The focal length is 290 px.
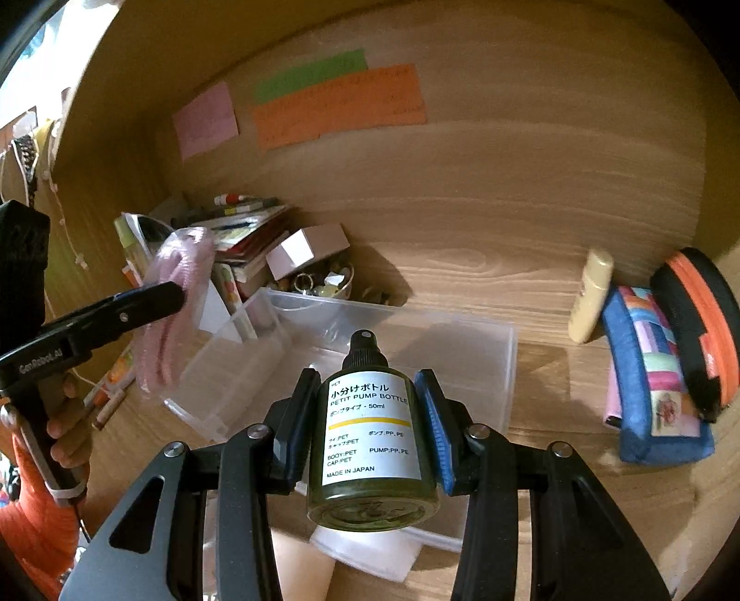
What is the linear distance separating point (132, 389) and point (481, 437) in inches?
18.44

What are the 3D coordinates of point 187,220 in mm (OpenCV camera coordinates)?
(-283, -139, 376)

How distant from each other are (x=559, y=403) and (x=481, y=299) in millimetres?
158

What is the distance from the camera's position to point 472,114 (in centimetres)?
20.4

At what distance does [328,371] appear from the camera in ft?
0.969

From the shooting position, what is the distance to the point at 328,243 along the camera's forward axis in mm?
315

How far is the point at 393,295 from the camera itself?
37.1cm

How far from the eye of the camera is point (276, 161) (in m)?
0.314

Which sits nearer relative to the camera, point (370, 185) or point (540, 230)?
point (540, 230)

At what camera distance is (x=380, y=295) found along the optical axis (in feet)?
1.190

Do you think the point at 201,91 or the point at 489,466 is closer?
the point at 489,466

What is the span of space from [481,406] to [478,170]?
8.63 inches

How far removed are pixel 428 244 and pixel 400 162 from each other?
0.318 ft

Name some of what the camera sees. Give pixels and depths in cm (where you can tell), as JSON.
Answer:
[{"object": "dark green pump bottle", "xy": [373, 444], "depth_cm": 7.4}, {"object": "wooden desk", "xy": [532, 230], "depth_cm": 24.9}, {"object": "clear plastic tray", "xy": [463, 342]}]

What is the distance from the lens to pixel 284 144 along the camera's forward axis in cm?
29.5

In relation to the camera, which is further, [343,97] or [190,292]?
[343,97]

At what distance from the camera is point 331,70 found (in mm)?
216

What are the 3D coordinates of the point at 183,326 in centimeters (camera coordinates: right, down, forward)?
(-10.9, 1.1, 14.7)
